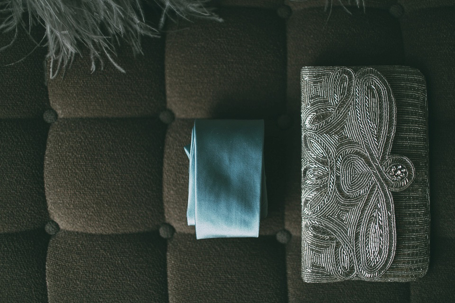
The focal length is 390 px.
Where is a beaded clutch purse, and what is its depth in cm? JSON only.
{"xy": [365, 174], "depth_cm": 40.7}
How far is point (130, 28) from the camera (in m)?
0.441
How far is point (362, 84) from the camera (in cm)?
41.1
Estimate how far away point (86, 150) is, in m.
0.437
